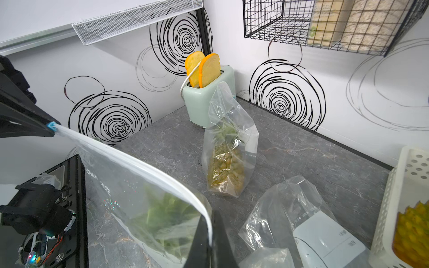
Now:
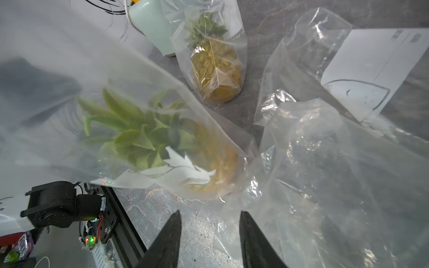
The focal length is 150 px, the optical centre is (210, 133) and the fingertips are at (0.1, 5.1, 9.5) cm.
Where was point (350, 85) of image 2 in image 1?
[309, 251]
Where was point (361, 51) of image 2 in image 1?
[321, 230]
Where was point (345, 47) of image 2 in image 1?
[314, 219]
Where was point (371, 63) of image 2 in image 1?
[324, 244]
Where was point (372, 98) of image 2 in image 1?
out of view
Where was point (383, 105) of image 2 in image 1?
out of view
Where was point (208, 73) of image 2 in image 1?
[222, 176]
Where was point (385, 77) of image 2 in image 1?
[330, 260]
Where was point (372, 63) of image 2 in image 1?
[325, 244]
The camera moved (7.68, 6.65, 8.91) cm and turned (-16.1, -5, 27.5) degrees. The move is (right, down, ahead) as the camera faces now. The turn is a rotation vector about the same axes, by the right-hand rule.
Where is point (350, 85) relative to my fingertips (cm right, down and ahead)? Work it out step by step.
In image 1: (309, 251)
Lens distortion: small, but non-square pixels can throw off triangulation
Depth by eye ≈ 18.5 cm
Right of the camera ≈ 17.4 cm
Down from the camera ≈ -5.5 cm
Offset = (right, down, depth) − fingertips = (17.4, -5.5, 18.5) − (0.1, 5.1, 9.5) = (17.3, -10.6, 9.0) cm
If I closed now, would that point be between the fingertips? no
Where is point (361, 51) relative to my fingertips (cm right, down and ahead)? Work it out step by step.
In image 1: (321, 230)
Lens distortion: small, but non-square pixels can throw off triangulation
Depth by eye ≈ 18.5 cm
Right of the camera ≈ 18.8 cm
Down from the camera ≈ -9.4 cm
Offset = (right, down, depth) − fingertips = (18.8, -9.4, 18.5) − (0.1, 5.1, 9.5) = (18.7, -14.5, 9.0) cm
If I closed now, would that point be between the fingertips? no
